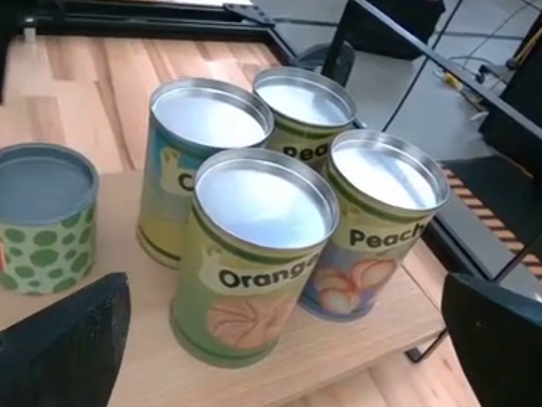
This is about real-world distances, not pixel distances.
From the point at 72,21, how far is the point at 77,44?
0.034 metres

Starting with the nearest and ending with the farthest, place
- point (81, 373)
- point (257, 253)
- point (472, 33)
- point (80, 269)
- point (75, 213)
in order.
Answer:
point (81, 373), point (257, 253), point (75, 213), point (80, 269), point (472, 33)

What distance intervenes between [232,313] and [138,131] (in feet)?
0.939

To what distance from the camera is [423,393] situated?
0.324 metres

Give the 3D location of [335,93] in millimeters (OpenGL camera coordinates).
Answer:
(43, 74, -321)

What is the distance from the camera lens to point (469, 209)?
6.331ft

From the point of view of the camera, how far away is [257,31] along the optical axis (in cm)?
67.8

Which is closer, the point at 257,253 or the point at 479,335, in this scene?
the point at 479,335

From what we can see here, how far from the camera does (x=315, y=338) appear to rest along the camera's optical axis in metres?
0.289

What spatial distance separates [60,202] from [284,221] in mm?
123

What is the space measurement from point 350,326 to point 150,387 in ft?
0.425

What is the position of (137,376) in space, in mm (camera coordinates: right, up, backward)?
(-69, -90, -242)

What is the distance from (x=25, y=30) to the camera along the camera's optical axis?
52.8 cm

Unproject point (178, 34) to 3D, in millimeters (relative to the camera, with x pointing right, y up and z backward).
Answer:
(-124, 226, -630)

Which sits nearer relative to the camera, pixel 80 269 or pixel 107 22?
pixel 80 269

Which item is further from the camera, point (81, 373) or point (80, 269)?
point (80, 269)

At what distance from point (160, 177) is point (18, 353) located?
0.198 meters

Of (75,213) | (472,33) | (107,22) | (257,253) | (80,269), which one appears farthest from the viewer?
(472,33)

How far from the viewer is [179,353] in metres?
0.258

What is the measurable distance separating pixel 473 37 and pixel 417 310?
355.0 cm

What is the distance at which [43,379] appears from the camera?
6.7cm

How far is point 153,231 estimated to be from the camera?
11.30 inches

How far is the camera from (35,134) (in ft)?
1.372
